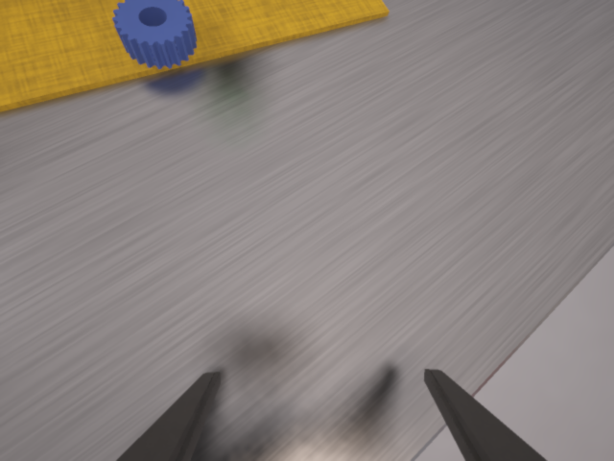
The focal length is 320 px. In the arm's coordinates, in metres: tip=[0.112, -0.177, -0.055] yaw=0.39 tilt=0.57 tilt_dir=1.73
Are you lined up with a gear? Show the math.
Gear: pixel (158, 39)
Going straight down, the gripper lands at: (316, 372)
Error right in the picture ≈ -0.063 m
Error up in the picture ≈ 0.125 m
Picture right, in the arm's axes = (cos(yaw), sin(yaw)) = (cos(0.39), sin(0.39)) = (0.925, 0.380)
Picture up, in the arm's axes = (-sin(yaw), cos(yaw)) = (-0.380, 0.925)
Move = error right × picture right + error up × picture up = -0.063 × (0.925, 0.380) + 0.125 × (-0.380, 0.925) = (-0.106, 0.092) m
New position = tip + move = (0.112, -0.177) + (-0.106, 0.092) = (0.006, -0.085) m
Distance to move = √((-0.106)² + 0.092²) = 0.140 m
Lined up (within 0.02 m)? 0.140 ≥ 0.02, so no
